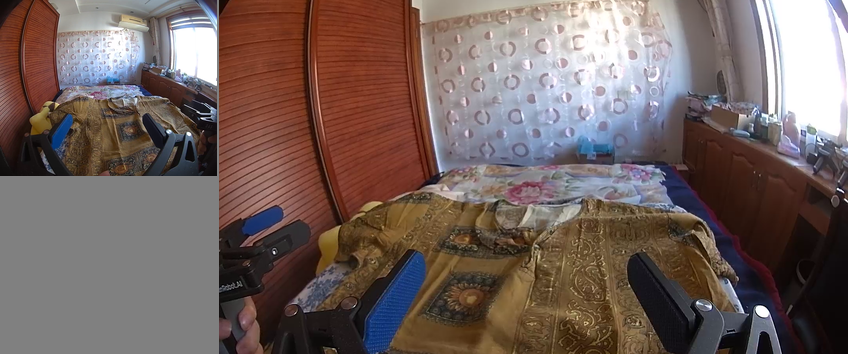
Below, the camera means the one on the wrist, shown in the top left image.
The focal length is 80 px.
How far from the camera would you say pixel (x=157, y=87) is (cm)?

162.0 cm

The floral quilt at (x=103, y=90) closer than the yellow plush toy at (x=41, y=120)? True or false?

False

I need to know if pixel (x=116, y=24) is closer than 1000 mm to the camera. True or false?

False

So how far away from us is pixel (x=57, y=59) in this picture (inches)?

70.5 in

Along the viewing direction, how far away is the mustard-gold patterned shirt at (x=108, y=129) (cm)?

29.8 cm

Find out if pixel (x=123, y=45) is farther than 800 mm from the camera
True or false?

True

